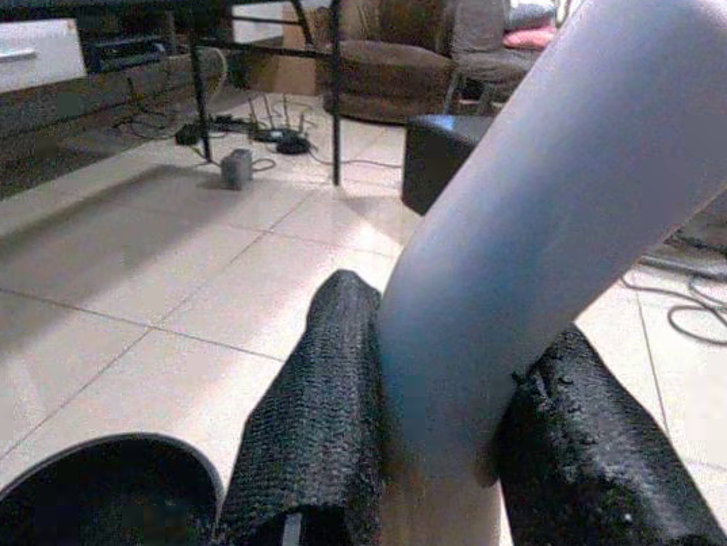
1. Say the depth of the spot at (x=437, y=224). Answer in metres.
Roughly 0.078 metres.
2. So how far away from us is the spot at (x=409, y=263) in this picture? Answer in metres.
Roughly 0.081 metres.
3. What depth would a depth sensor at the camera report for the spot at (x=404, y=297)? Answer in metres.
Roughly 0.075 metres.
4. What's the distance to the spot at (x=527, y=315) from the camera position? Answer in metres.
Roughly 0.064 metres.
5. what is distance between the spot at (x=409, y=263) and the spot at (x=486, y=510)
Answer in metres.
Roughly 0.041 metres.
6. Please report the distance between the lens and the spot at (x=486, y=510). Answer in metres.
Roughly 0.086 metres.
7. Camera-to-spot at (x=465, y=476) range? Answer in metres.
Roughly 0.077 metres.
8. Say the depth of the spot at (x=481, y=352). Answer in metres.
Roughly 0.066 metres.
